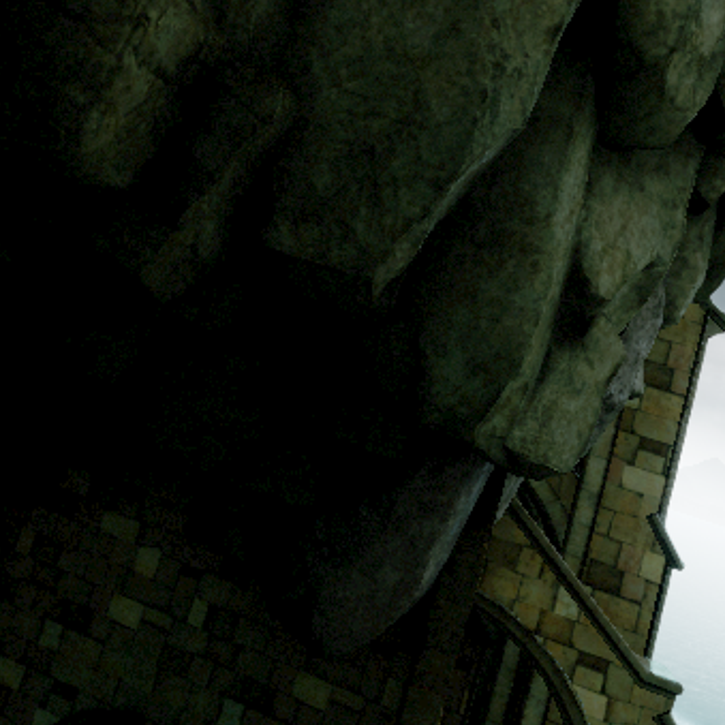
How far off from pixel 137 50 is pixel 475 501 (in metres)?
8.29

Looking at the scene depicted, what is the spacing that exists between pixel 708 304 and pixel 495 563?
31.0 feet

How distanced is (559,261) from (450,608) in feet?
18.2

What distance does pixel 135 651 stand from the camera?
11.6m

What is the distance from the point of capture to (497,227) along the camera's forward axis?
8.59 metres

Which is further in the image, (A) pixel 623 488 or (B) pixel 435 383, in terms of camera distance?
(A) pixel 623 488

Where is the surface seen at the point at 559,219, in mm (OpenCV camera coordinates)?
(2465, -1846, 8684)

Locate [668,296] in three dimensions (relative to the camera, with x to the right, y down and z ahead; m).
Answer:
(5.29, -1.23, 12.32)

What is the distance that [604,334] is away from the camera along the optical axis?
9.87m

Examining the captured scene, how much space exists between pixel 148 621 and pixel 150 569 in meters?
0.78

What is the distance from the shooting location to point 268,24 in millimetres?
7048

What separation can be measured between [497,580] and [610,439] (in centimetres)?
598

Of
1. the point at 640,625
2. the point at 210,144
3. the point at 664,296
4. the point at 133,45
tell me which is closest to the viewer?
the point at 133,45

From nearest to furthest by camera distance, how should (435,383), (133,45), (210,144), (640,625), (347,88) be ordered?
(133,45) → (210,144) → (347,88) → (435,383) → (640,625)

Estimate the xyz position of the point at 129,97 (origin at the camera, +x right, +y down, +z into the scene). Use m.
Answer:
(-1.98, -2.25, 5.41)

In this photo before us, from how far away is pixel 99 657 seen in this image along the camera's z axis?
11.6 meters

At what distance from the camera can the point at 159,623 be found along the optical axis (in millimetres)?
11561

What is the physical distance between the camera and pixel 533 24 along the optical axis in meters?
7.33

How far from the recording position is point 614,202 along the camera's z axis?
9.49 metres

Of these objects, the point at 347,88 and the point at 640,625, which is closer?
the point at 347,88

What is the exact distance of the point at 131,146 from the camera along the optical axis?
590cm

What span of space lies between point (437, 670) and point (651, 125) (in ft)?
27.5

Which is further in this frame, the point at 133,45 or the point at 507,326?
the point at 507,326
